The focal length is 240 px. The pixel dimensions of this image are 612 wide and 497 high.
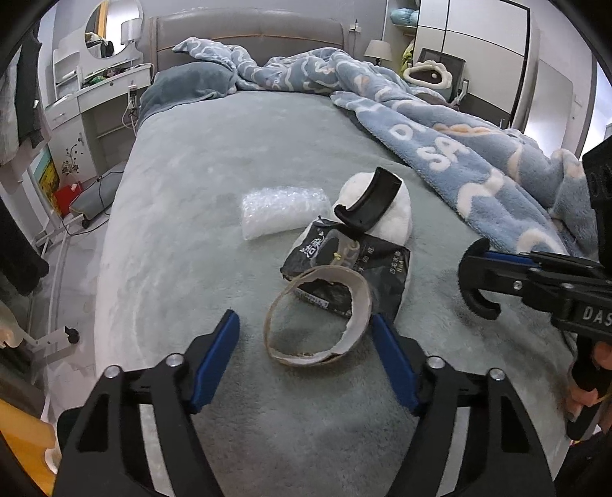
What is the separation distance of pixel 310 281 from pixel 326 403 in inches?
2.59

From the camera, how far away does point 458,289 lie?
0.492 ft

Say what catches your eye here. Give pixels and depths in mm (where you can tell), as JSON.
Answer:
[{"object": "grey-green plush bed cover", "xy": [184, 199], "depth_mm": 210}, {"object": "flat brown cardboard tape ring", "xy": [319, 312]}, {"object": "rolled white fluffy towel", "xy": [398, 214], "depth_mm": 160}]

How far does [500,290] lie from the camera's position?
3.66 inches

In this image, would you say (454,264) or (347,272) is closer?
(347,272)

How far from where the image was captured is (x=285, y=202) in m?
0.164

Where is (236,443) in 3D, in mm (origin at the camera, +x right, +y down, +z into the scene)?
(-31, 88, 79)

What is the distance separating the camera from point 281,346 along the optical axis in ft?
0.385

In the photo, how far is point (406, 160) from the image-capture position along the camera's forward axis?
11.00 inches

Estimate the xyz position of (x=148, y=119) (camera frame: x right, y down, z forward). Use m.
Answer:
(-0.499, -0.430, 0.543)

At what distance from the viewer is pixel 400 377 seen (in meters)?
0.072

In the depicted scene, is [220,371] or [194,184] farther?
[194,184]

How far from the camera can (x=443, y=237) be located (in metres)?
0.192

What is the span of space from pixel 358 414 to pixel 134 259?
0.193m

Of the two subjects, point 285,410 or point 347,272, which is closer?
point 285,410

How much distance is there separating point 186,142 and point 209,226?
25.4cm

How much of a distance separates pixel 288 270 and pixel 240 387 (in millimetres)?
70

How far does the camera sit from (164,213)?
0.644 ft
